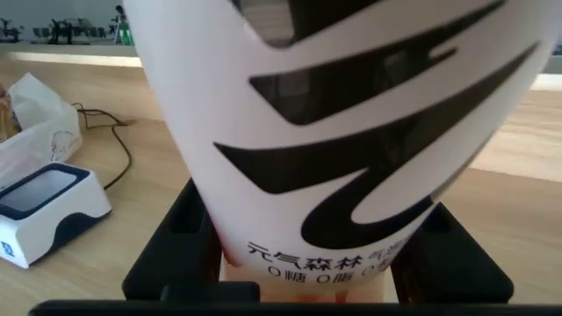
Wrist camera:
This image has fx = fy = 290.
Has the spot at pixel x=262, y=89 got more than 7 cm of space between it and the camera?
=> nope
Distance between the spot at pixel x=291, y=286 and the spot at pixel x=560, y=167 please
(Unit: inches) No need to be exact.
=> My estimate is 21 in.
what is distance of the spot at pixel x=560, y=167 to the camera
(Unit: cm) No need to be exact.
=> The depth is 41 cm.
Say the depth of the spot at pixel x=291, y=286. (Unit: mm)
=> Around 79 mm.
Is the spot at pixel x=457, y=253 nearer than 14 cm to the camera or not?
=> yep
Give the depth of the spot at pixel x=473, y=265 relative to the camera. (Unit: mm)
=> Roughly 72 mm from the viewpoint.
